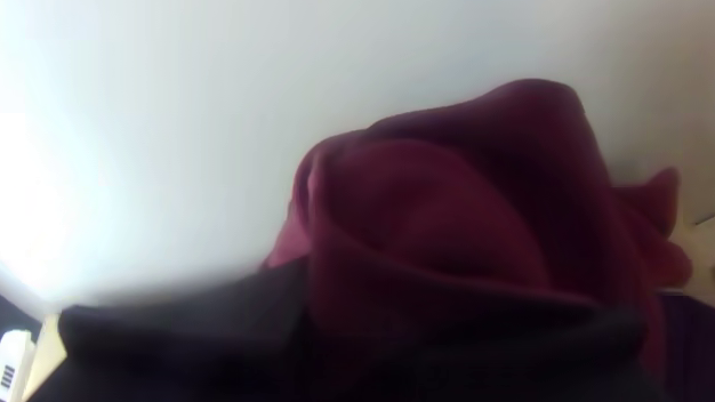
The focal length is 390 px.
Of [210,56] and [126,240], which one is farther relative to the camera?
[126,240]

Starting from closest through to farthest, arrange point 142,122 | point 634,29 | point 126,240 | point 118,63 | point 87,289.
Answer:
1. point 634,29
2. point 118,63
3. point 142,122
4. point 126,240
5. point 87,289

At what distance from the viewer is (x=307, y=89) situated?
39.0 cm

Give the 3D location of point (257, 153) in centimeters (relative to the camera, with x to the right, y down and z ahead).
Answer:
(-11.9, -5.5, 45.6)

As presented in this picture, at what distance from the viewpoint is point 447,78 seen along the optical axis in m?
0.377

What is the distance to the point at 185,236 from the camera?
0.594 m

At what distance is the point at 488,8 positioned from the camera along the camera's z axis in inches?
12.53

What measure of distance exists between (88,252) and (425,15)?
775 mm

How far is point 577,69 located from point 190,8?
407 millimetres

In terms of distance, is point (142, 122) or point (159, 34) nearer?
point (159, 34)

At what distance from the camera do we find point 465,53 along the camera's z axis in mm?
354

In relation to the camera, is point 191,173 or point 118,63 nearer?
point 118,63

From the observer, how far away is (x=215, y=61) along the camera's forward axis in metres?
0.365

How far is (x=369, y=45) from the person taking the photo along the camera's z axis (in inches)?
13.87

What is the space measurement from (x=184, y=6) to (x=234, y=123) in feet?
0.485

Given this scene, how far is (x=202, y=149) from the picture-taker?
1.489 feet

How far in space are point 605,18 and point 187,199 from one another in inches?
22.54

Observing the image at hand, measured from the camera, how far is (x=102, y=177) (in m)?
0.505

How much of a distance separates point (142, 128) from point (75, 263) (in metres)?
0.537

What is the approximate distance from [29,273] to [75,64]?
0.888 metres

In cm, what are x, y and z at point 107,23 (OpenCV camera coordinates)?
(-26.9, -18.2, 32.6)

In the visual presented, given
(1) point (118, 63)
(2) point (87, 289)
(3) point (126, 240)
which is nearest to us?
(1) point (118, 63)

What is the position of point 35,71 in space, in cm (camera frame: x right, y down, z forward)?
(-42.6, -15.5, 36.6)
